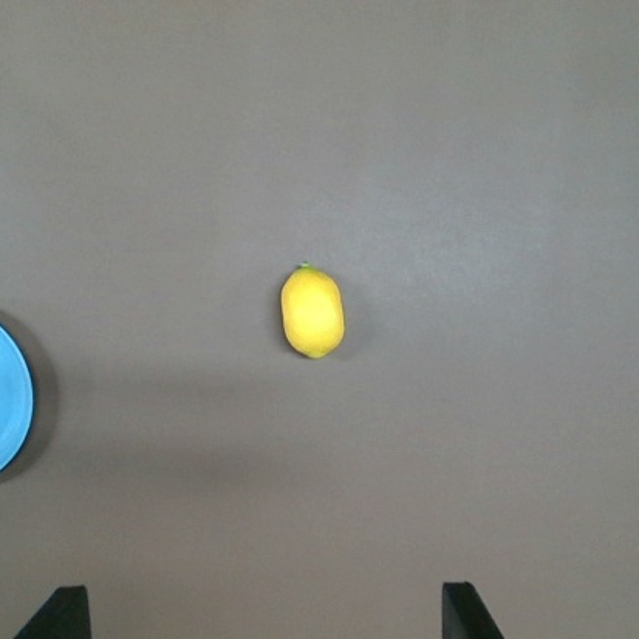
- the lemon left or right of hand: right
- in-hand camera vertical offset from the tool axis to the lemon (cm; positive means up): +9
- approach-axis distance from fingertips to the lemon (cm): 41
